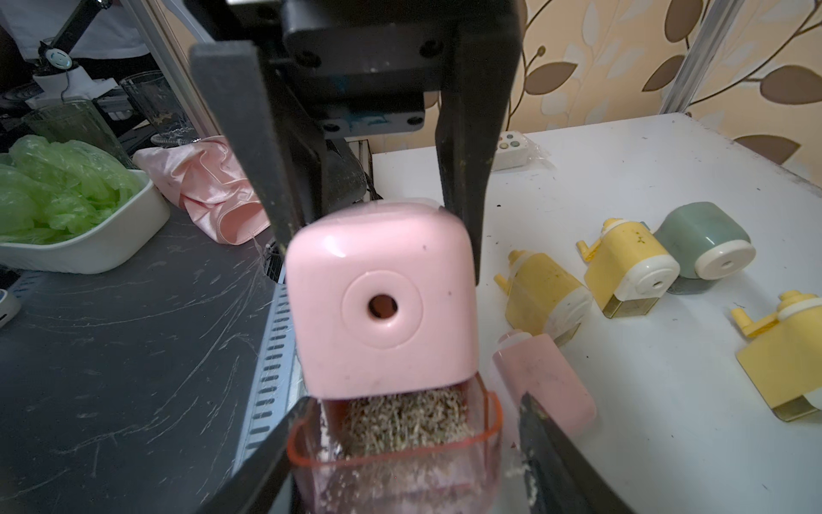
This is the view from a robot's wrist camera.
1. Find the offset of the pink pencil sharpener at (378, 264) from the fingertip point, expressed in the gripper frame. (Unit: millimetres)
11 millimetres left; 53 millimetres up; 1 millimetre forward
